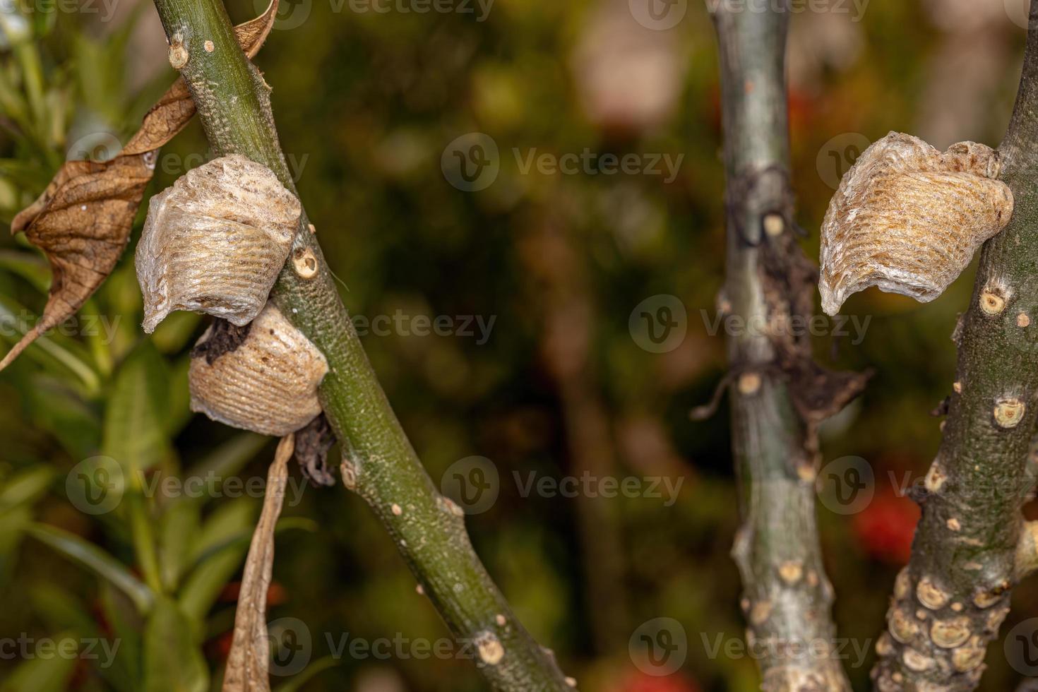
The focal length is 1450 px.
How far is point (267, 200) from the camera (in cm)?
15.8
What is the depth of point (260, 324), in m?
0.163
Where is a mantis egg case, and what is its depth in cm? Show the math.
Pixel: (910, 219)
Edges: (819, 281), (998, 163)
Size in pixels = √((998 - 819)² + (281 - 163)²) = 214 px
Physical size ≈ 2.3 cm
Depth = focal length × physical size / size in pixels = 1450 × 2.3 / 214 = 15.6 cm
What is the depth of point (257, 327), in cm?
16.3
